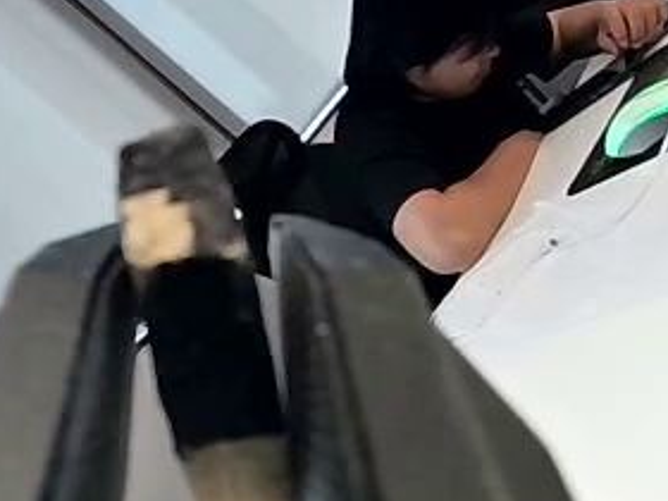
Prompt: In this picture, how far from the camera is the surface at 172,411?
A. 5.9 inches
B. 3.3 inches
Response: B

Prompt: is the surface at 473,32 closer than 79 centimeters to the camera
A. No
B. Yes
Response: A

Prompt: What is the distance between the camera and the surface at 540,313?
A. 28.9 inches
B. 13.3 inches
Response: A

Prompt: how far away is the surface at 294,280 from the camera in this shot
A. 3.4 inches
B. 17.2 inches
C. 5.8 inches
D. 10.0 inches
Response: A

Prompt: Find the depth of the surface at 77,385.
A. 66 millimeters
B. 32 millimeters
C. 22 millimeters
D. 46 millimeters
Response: A

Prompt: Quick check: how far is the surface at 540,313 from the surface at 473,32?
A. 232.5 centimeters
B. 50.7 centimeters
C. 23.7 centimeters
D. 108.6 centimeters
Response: B

